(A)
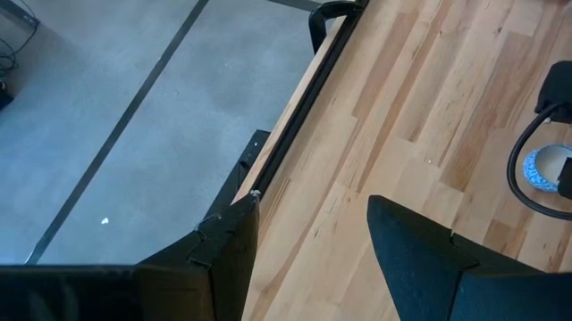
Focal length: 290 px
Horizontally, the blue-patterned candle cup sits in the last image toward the right.
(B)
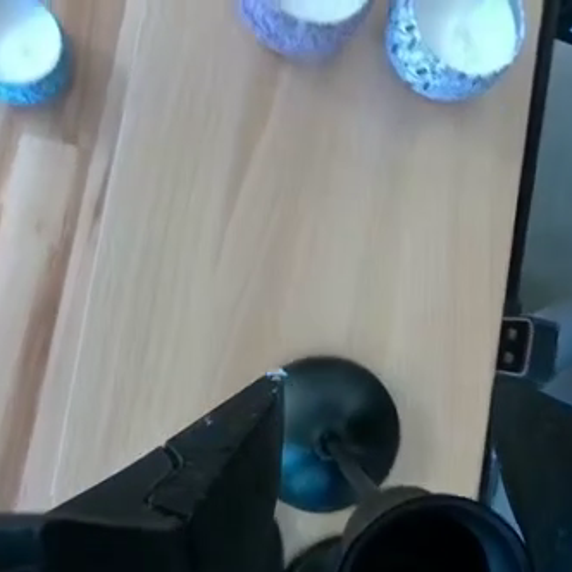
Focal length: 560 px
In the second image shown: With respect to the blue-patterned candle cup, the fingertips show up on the right side of the frame.
